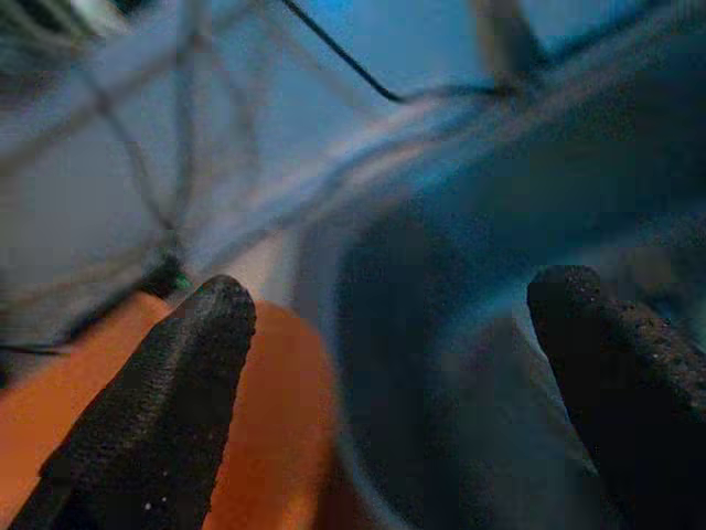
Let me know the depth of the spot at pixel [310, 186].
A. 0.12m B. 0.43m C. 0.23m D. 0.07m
B.
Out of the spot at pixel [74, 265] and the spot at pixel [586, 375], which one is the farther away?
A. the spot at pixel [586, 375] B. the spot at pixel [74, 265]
B.
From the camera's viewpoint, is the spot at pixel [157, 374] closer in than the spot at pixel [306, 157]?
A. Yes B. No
A.
